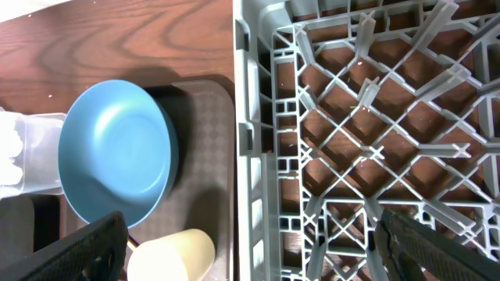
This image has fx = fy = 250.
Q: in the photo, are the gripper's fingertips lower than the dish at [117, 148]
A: Yes.
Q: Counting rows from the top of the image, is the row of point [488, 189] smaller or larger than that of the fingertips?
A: Smaller.
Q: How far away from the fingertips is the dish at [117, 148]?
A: About 360 mm.
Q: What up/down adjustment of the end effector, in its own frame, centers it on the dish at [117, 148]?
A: Down by 105 mm.
